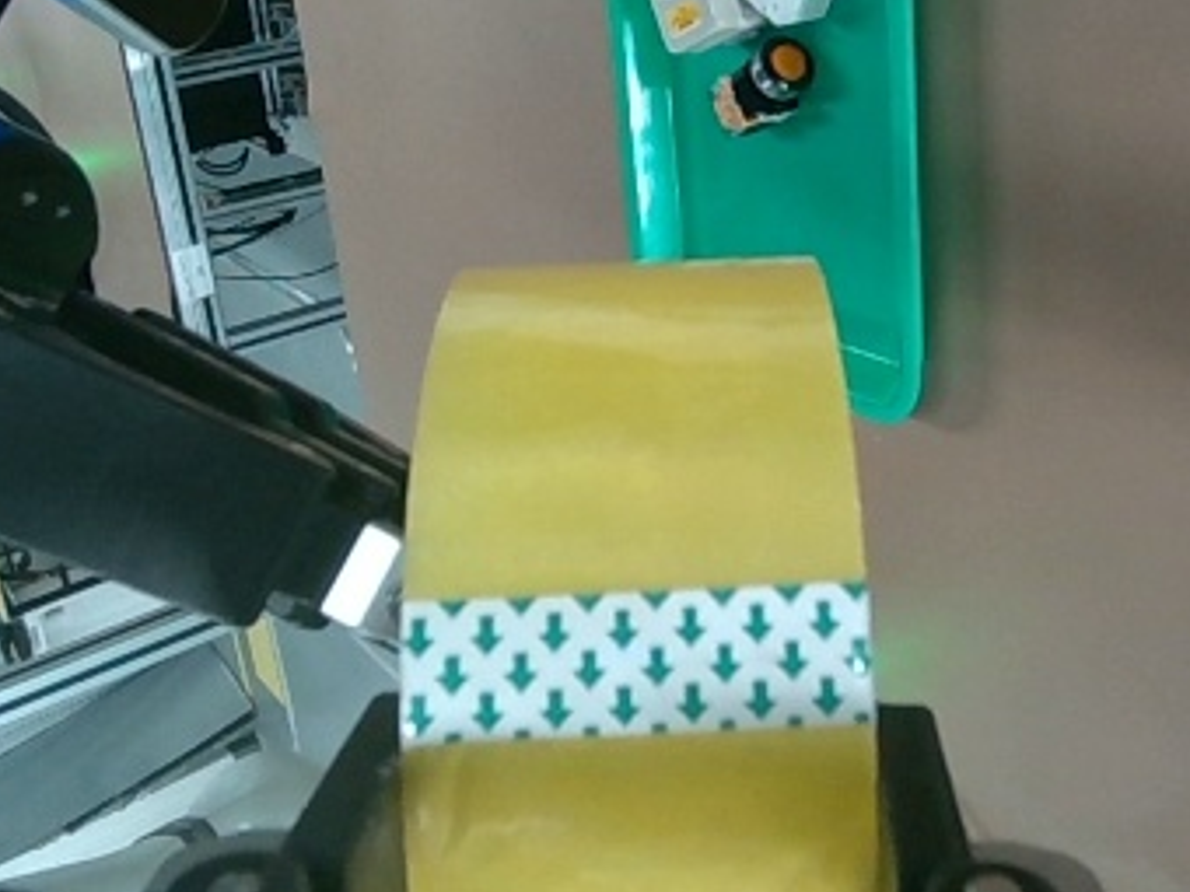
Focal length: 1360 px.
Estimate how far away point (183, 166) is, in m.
1.987
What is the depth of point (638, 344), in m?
0.161
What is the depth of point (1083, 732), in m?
0.771
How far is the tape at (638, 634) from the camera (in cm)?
14.0
